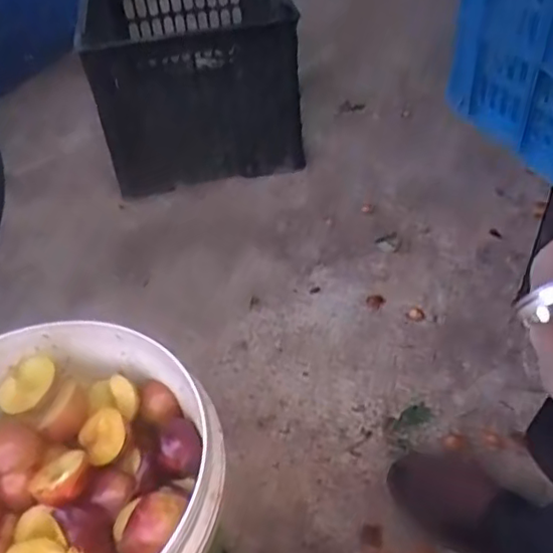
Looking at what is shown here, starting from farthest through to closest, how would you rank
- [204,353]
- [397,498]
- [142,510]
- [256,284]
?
[256,284] → [204,353] → [397,498] → [142,510]

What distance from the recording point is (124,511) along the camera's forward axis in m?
0.466

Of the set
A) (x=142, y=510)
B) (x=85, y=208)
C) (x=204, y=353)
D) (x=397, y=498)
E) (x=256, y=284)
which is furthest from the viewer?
(x=85, y=208)

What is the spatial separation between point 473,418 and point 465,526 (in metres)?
0.140

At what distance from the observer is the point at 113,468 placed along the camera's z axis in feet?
1.594

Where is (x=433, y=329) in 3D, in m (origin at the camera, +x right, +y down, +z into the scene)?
(0.222, 0.074, 0.865)

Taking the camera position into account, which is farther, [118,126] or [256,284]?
[118,126]

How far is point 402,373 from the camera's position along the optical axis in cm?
81.6

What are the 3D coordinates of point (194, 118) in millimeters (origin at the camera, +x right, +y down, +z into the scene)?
(-139, -268, 1024)

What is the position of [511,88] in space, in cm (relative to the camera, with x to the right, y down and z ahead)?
(23.3, -18.6, 60.0)

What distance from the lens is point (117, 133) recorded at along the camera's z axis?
1.055m

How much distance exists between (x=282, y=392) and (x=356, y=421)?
0.101m

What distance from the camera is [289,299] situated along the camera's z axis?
0.918 metres

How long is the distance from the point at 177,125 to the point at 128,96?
0.093 m

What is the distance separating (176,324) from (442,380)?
36.9cm

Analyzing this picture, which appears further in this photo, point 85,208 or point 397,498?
point 85,208

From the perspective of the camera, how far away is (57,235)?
3.319 feet

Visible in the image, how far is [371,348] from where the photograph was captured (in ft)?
2.783

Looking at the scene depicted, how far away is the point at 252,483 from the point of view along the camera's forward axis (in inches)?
27.90

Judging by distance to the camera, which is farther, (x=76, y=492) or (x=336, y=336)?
(x=336, y=336)

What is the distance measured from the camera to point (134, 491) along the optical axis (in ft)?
1.597

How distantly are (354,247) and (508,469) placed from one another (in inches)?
17.50

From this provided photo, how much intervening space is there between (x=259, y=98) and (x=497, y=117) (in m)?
0.452
